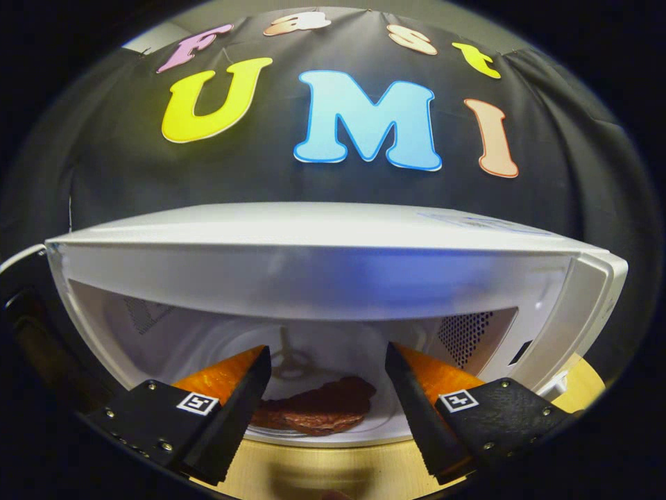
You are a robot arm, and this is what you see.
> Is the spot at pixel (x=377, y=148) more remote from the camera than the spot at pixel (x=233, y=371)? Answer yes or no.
yes
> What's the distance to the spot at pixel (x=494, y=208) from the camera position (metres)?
0.466m
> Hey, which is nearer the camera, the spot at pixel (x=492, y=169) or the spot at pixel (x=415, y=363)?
the spot at pixel (x=415, y=363)
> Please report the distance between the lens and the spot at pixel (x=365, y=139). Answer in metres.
0.441m
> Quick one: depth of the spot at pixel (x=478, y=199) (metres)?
0.466m
